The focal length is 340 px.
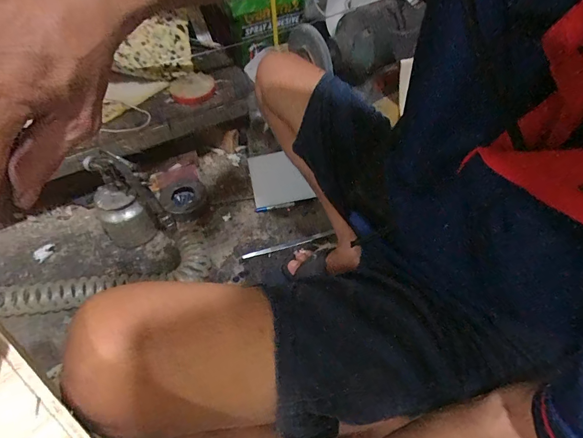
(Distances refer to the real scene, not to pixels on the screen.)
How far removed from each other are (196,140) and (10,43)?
2.298 feet

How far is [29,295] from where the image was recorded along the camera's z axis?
2.131ft

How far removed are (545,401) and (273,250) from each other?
553 millimetres

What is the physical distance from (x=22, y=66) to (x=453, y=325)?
1.265 ft

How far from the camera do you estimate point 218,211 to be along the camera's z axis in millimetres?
814

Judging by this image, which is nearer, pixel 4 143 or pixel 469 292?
pixel 4 143

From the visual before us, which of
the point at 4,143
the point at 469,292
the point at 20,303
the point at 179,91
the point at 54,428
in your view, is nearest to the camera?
the point at 4,143

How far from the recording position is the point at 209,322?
0.257m

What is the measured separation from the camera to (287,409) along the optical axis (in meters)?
0.261

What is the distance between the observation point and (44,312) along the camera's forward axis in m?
0.655

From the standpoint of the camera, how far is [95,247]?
75.5cm

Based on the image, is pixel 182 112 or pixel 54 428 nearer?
pixel 54 428

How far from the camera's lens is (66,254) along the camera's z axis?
75.1 centimetres

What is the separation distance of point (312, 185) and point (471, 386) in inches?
15.30

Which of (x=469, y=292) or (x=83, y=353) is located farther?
(x=469, y=292)

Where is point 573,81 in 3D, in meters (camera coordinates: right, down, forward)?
(0.130, -0.063, 0.160)

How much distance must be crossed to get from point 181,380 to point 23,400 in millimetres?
88

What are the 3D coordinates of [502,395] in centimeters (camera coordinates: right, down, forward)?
(17.0, 14.3, 27.9)

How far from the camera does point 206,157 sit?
935mm

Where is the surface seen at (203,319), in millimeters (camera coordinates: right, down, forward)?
(-66, 75, 257)

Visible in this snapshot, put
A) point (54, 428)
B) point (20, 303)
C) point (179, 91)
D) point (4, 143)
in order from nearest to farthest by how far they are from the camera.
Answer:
point (4, 143) → point (54, 428) → point (20, 303) → point (179, 91)

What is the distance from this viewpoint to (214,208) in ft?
2.684

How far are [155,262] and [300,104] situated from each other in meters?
0.446
